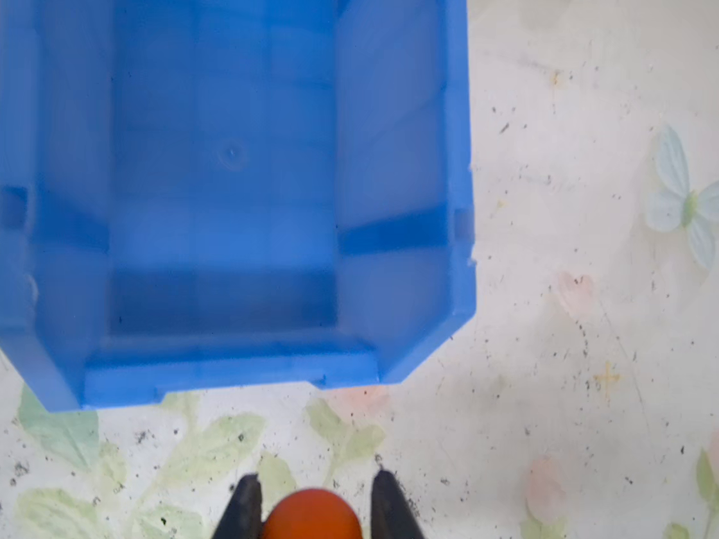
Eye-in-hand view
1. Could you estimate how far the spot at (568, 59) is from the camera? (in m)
Approximately 0.344 m.
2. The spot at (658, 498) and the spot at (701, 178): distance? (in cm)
About 24.9 cm.
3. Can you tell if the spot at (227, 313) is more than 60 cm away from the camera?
no
